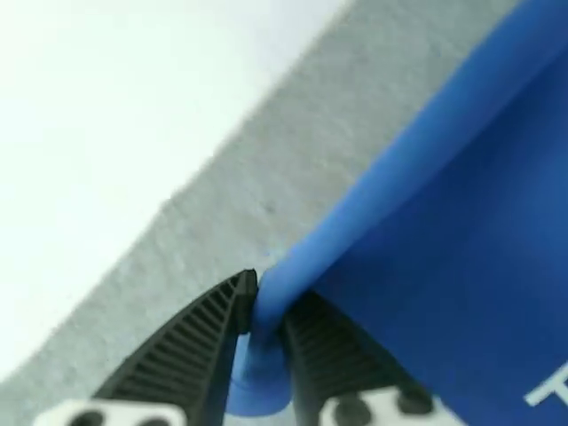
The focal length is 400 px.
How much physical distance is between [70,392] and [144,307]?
115 mm

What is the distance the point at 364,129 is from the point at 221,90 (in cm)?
11.7

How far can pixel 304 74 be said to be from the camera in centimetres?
31.4

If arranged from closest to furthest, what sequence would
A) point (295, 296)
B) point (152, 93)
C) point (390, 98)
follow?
point (295, 296)
point (390, 98)
point (152, 93)

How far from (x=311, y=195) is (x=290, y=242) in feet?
0.12

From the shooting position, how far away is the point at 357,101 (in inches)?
11.03

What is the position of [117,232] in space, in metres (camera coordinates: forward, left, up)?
(0.361, 0.149, -0.017)

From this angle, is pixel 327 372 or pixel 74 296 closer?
pixel 327 372

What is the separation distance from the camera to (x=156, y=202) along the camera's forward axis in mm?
358

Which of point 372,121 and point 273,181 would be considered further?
point 273,181

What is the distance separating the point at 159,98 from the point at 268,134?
8.6 centimetres

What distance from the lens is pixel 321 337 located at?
102mm

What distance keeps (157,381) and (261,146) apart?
251mm

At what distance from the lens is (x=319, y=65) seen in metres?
0.31

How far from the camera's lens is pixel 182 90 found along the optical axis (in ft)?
0.98

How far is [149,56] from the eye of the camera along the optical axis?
28.0 centimetres

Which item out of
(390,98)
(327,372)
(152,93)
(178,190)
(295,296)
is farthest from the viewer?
(178,190)

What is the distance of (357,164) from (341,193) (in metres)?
0.02

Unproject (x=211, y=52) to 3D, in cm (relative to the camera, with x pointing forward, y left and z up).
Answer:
(29.0, 5.1, 11.6)

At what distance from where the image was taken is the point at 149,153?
0.32 metres

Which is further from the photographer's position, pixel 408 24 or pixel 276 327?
pixel 408 24

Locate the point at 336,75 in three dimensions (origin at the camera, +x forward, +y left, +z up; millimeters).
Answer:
(296, -40, 102)

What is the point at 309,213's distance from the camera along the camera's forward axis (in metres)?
0.28
